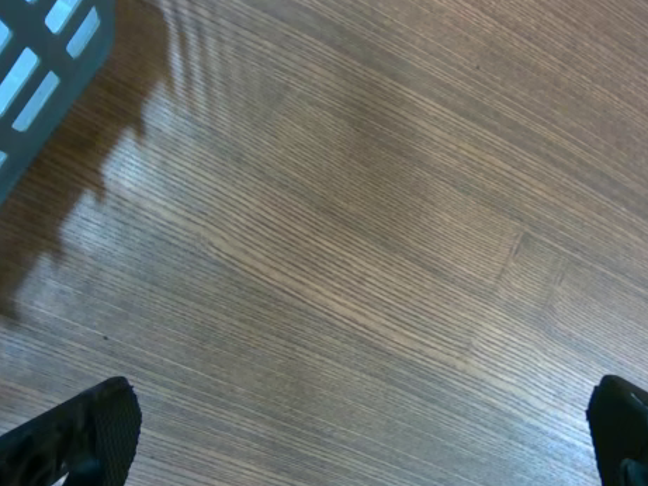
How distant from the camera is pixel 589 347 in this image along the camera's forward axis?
0.890 ft

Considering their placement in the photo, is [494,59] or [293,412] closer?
[293,412]

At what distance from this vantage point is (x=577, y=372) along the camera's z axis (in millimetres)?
269

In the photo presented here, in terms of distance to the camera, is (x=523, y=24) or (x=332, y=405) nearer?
(x=332, y=405)

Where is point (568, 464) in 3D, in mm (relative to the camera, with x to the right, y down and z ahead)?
(150, 136, 266)

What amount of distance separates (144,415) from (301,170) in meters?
0.150

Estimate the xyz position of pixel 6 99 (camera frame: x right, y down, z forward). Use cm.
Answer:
(-11.5, -5.3, 17.7)

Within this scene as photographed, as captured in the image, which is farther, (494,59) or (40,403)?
(494,59)

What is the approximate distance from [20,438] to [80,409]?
11 mm

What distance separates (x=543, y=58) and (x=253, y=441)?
286 millimetres

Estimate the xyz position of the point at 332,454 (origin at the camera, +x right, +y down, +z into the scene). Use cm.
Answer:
(0.5, 11.5, 24.9)

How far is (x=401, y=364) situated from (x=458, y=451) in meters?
0.062

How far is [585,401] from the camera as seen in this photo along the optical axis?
0.269 meters

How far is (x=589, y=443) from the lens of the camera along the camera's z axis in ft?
0.880

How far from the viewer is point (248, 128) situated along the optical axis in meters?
0.252

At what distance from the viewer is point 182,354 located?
243 millimetres

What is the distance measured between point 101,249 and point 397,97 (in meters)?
0.179

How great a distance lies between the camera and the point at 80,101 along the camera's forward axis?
0.795 ft

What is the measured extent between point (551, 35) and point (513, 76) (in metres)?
0.041

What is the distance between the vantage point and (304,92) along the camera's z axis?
257 millimetres

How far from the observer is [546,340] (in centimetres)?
26.8
